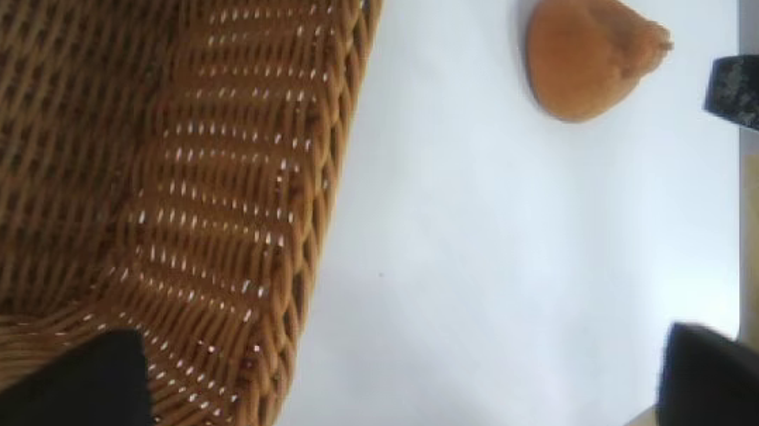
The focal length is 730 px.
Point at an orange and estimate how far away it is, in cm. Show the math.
Pixel: (587, 51)
Edge pixels: (549, 114), (619, 0)
Size in the image = sqrt((619 - 549)^2 + (114 - 0)^2) = 134 px
True size: about 7.7 cm
Distance = focal length * true size / size in the image = 730 * 7.7 / 134 = 41.9 cm
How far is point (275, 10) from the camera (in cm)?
25.1
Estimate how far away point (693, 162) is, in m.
0.627
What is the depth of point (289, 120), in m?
0.233
